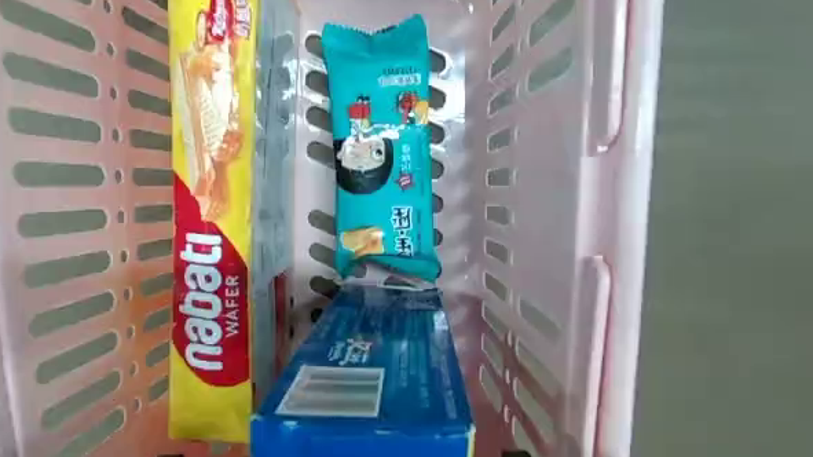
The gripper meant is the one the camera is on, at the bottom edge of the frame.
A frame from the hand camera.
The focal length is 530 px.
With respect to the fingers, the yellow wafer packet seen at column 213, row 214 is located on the left.
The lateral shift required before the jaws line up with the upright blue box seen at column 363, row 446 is 0.005m right.
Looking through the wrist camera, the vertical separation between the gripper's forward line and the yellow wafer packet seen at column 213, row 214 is 0.070m up.
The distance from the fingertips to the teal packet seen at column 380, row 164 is 0.140m.
